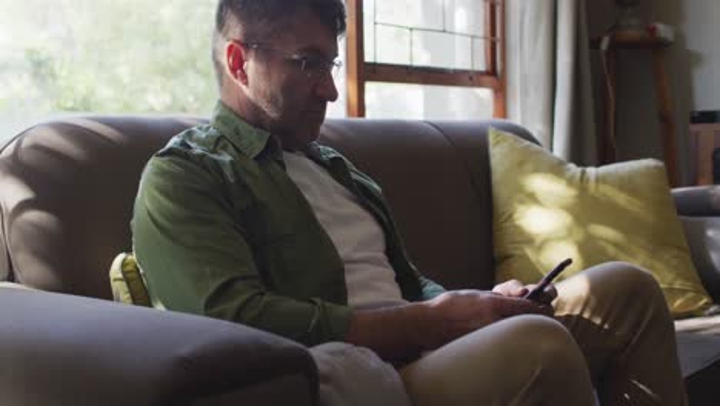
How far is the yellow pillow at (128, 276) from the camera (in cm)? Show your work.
Edge pixels: (121, 252), (139, 306)
Real size ≈ 8.2 cm
Apparent size = √((139 - 121)² + (306 - 252)²) = 57 px
Focal length ≈ 870 px
Distance = focal length × real size / apparent size = 870 × 8.2 / 57 = 125.2 cm
